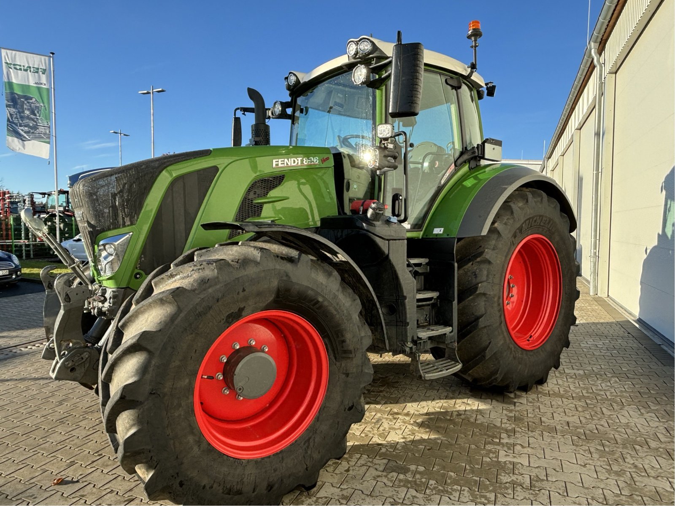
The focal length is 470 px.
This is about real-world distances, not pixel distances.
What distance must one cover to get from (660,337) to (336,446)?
15.0 feet

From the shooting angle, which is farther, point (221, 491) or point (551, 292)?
point (551, 292)

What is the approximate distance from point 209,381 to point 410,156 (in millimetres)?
2230

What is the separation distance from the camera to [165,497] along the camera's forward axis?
6.56ft

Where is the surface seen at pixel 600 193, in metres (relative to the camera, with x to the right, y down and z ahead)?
(4.55, -1.03, 8.23)

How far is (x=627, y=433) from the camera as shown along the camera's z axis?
3.05 metres

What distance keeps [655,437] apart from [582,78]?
390 inches

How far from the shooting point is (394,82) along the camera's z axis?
2678 millimetres

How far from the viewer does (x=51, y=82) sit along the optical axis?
1411 centimetres

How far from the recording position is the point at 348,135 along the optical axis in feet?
11.5

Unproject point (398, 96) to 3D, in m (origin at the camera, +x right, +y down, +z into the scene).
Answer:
(0.34, -0.87, 2.66)

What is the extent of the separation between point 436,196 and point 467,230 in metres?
0.50

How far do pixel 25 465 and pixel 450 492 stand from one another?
7.73 feet

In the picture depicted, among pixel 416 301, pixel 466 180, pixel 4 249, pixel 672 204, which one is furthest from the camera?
pixel 4 249

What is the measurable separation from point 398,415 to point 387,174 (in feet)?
5.65

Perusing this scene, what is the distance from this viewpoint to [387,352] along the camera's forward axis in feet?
10.5

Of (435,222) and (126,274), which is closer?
(126,274)

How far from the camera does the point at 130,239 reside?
2.62 meters

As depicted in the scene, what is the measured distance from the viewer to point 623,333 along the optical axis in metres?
5.71

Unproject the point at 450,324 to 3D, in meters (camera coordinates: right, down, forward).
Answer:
(0.82, 0.52, 3.44)

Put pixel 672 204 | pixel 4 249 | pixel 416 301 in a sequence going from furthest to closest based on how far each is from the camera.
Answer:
pixel 4 249 → pixel 672 204 → pixel 416 301

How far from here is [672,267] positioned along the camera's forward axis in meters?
4.98

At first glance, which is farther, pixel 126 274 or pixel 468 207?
pixel 468 207
